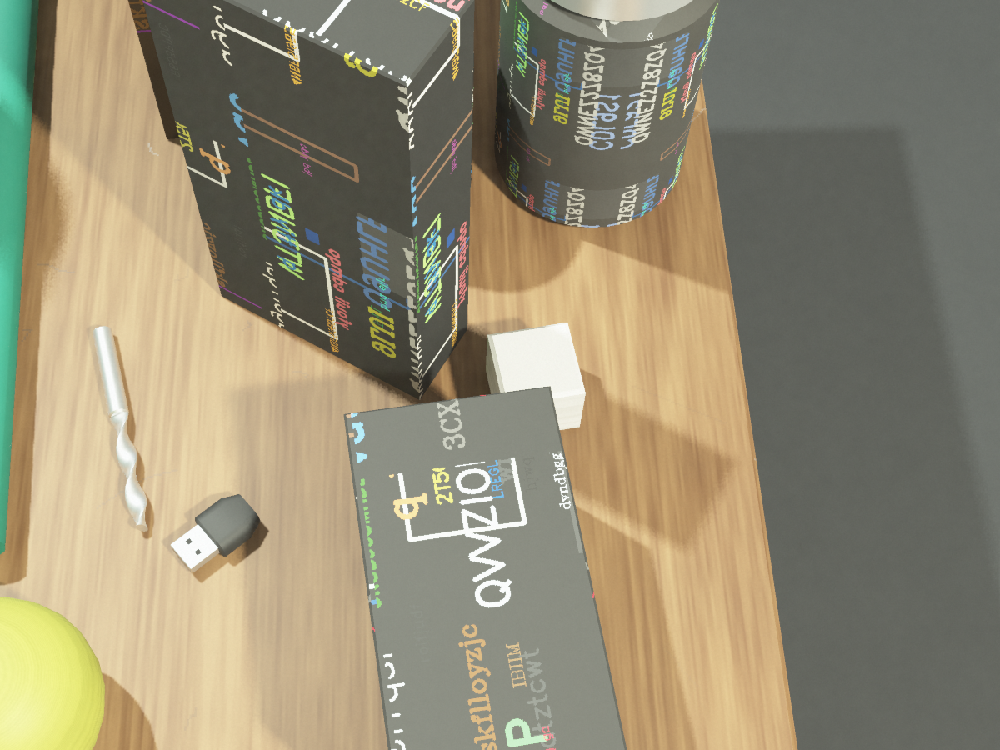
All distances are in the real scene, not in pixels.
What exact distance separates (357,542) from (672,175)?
0.191m

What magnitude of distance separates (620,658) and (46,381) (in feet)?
0.772

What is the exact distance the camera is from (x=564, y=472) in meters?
0.442

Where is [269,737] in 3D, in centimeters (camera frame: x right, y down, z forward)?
(-7.6, 12.0, 47.7)

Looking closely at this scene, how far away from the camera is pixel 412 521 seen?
1.420 feet

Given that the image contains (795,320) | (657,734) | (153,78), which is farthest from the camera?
(795,320)

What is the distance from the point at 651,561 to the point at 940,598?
29.52 inches

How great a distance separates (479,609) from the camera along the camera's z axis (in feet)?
1.379

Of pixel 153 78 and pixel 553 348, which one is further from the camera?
pixel 153 78

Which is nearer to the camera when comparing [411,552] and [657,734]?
[411,552]

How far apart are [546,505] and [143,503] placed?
6.21 inches

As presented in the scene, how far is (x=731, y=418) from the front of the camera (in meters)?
0.539

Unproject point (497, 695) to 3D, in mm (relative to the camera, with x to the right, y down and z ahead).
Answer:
(-1, 91, 408)

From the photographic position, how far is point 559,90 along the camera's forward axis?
50.4 cm

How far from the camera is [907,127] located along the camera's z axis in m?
1.416

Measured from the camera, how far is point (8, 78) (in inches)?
22.62

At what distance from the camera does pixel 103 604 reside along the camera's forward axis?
19.57 inches
